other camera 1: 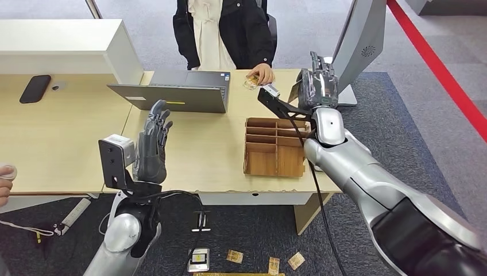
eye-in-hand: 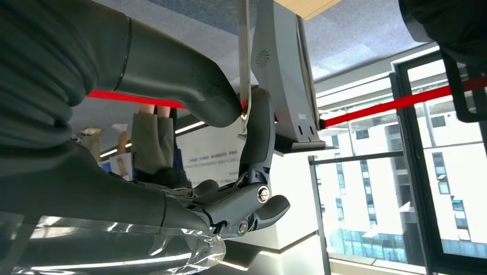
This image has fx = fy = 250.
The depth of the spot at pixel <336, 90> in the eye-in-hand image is 3.82 m.
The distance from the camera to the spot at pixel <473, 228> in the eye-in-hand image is 2.81 m.
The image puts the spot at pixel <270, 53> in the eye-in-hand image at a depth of 1.34 m.
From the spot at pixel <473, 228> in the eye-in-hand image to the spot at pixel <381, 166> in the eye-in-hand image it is 1.18 m.
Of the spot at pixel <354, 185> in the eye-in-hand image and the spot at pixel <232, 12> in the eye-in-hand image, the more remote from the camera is the spot at pixel <354, 185> in the eye-in-hand image.
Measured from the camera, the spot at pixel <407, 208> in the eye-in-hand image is 3.37 m away.
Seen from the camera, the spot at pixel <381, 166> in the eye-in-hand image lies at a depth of 3.61 m.
